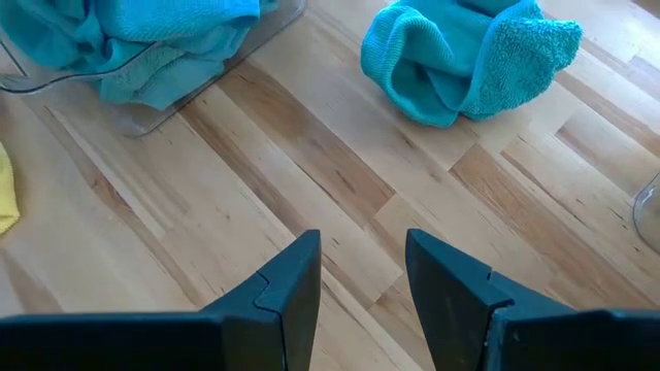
Q: Is the horizontal gap from the teal cloth at (464, 57) to the right edge bigger than half the image width?
A: no
Q: Suppose the teal cloth at (464, 57) gets flicked horizontally so it leaves the picture as soon as possible. Does it go right or left?
A: right
